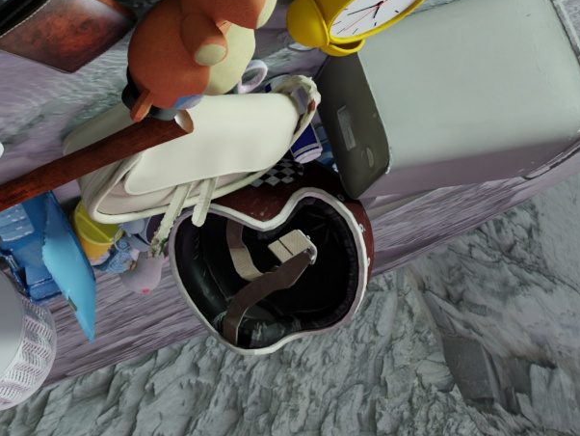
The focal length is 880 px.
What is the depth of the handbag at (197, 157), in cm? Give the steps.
Opposite edges: (63, 150), (319, 103)
True size ≈ 26.1 cm
Apparent size = √((319 - 63)² + (150 - 103)²) = 260 px
Distance = focal length × true size / apparent size = 880 × 26.1 / 260 = 88.3 cm
